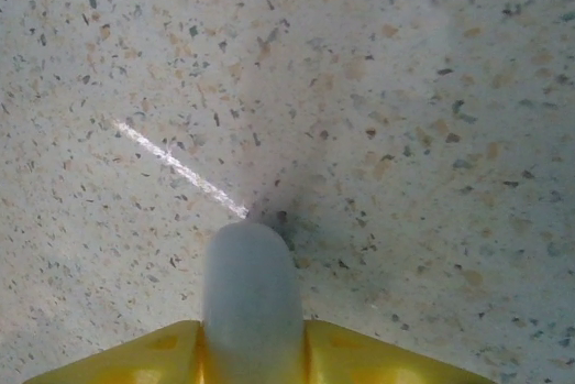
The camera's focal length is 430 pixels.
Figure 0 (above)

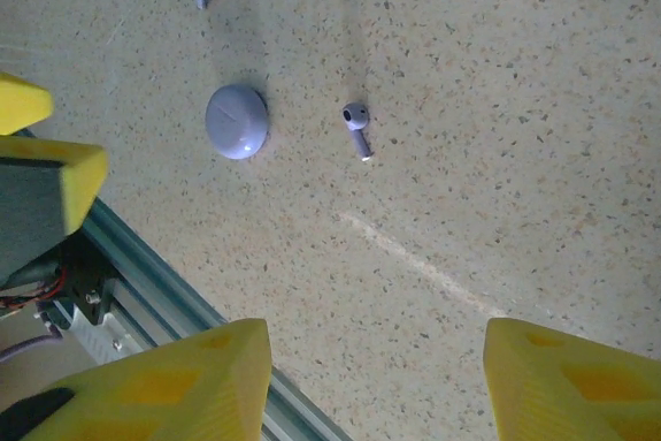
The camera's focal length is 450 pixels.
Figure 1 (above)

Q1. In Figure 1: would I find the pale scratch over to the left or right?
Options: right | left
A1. right

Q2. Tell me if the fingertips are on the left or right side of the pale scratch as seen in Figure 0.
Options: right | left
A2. right

